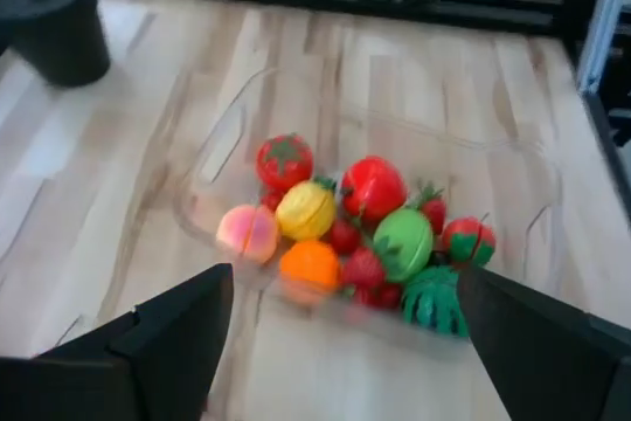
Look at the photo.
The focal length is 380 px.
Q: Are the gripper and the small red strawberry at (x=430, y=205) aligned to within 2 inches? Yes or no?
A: no
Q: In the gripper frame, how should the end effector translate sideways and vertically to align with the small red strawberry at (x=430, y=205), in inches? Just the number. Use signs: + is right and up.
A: (3.8, -2.2)
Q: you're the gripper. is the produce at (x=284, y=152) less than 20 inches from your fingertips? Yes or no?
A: yes
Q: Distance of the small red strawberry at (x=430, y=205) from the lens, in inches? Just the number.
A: 13.7
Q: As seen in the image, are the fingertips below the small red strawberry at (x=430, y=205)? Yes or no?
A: yes
